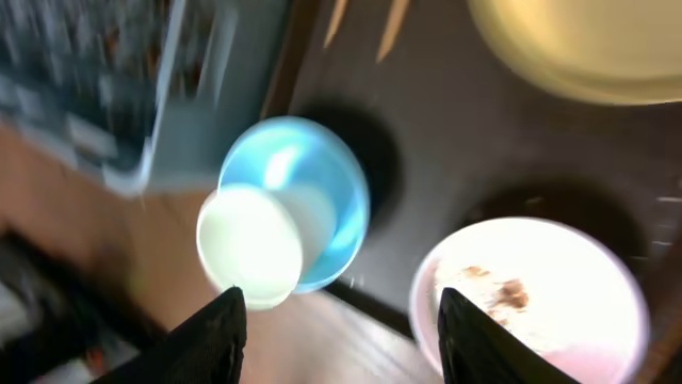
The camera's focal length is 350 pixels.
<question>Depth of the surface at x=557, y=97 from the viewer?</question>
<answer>The surface at x=557, y=97 sits about 21.7 cm away.</answer>
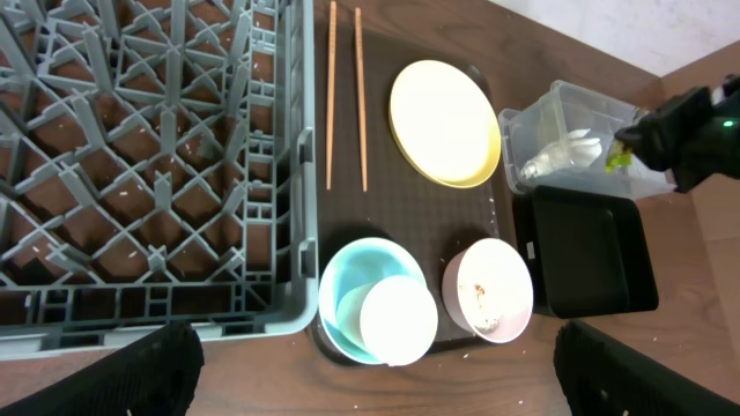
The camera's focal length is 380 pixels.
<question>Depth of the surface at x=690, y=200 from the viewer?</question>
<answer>The surface at x=690, y=200 sits about 83.3 cm away.</answer>
